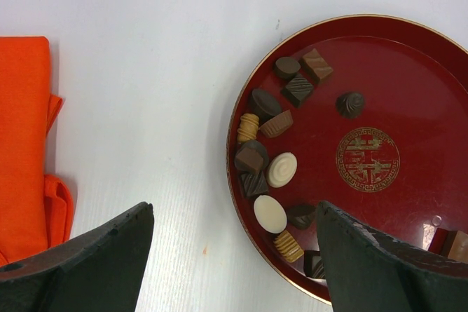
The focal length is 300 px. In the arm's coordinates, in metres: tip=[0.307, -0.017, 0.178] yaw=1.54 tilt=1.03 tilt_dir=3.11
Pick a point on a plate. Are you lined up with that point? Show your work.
Plate: pixel (420, 84)
Where the gripper would land if lowered straight down: (233, 211)
Error right in the picture ≈ 0.209 m
Error up in the picture ≈ 0.138 m
Picture right, in the arm's axes = (cos(yaw), sin(yaw)) = (cos(1.54), sin(1.54)) = (0.031, 1.000)
Picture up, in the arm's axes = (-sin(yaw), cos(yaw)) = (-1.000, 0.031)
Move = error right × picture right + error up × picture up = 0.209 × (0.031, 1.000) + 0.138 × (-1.000, 0.031) = (-0.132, 0.213) m
Goal = tip + move = (0.307, -0.017) + (-0.132, 0.213) = (0.175, 0.196) m
Length of the move = √((-0.132)² + 0.213²) = 0.251 m
Lined up (within 0.02 m)? 0.251 ≥ 0.02, so no
